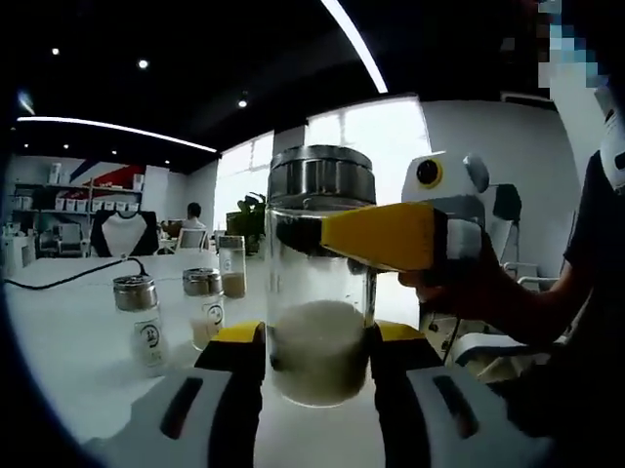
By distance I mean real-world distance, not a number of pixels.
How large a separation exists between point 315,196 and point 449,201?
120 mm

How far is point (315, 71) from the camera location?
2.035 metres

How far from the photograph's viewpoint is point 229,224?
3.553ft

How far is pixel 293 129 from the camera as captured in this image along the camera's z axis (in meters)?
2.929

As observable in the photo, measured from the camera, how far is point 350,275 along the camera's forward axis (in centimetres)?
7.8

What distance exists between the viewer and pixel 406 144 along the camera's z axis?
217.2 cm

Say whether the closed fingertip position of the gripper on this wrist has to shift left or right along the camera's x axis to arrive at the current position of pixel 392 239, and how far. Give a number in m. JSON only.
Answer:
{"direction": "right", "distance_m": 0.026}

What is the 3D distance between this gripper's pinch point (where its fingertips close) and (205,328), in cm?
12.9

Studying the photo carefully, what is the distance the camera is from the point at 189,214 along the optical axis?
2.269 metres

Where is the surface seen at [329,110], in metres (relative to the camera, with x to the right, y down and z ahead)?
(0.153, -1.789, 2.606)

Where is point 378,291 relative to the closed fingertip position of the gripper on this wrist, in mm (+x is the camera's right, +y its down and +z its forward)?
(138, 81, 319)

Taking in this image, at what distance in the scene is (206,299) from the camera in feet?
0.569

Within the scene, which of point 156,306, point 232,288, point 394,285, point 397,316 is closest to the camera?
point 156,306

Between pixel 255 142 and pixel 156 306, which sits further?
pixel 255 142

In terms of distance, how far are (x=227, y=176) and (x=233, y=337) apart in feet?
14.089

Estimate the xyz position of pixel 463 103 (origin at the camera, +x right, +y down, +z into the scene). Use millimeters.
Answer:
(1837, -1653, 1729)

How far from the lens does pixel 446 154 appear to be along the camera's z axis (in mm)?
137

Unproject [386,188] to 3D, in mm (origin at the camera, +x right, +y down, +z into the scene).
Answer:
(797, -533, 2310)

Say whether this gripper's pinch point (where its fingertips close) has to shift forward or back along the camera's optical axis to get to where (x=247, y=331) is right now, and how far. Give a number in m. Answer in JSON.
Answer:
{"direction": "back", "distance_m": 0.030}

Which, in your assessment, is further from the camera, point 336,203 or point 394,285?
point 394,285

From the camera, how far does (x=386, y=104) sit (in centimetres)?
227.2

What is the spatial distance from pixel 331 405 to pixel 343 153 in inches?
4.46

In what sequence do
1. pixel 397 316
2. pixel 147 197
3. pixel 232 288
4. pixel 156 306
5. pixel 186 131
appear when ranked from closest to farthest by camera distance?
pixel 156 306 < pixel 397 316 < pixel 232 288 < pixel 186 131 < pixel 147 197

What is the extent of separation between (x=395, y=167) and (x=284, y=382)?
251.5 cm

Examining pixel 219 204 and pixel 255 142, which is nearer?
pixel 255 142

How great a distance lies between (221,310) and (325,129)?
2990mm

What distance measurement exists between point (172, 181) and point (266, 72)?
373.4 centimetres
